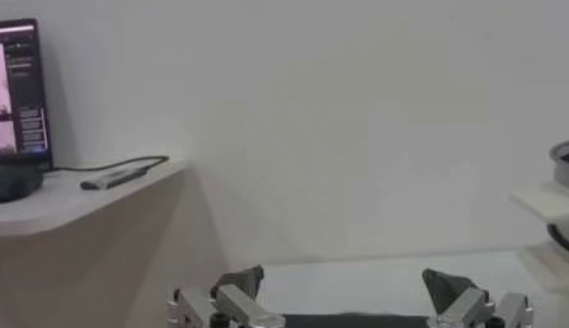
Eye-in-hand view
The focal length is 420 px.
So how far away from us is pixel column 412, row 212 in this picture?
27.4 inches.
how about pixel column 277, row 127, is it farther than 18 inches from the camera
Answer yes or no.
Yes.
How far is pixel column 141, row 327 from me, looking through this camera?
32.8 inches.
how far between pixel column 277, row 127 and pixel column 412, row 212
10.7 inches.
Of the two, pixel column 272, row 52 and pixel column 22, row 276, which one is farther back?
Pixel column 22, row 276.
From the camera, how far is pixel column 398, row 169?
27.2 inches.
